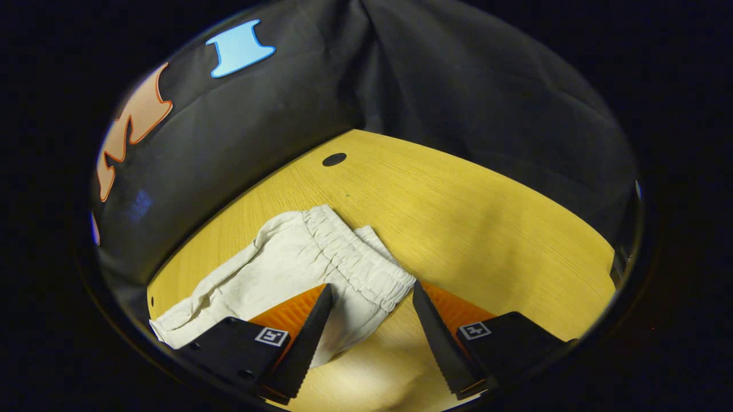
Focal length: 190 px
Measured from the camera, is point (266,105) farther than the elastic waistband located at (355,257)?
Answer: yes
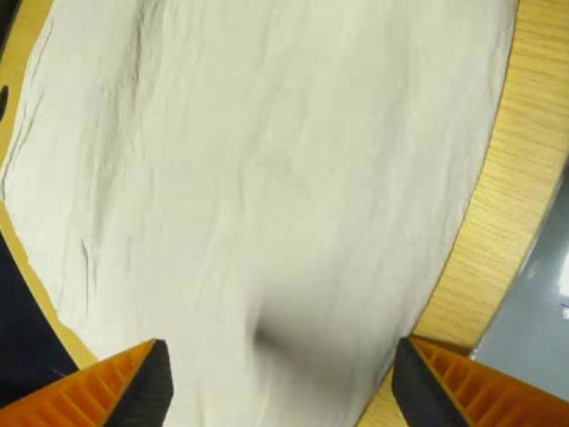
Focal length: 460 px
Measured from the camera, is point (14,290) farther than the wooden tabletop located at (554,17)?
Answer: yes
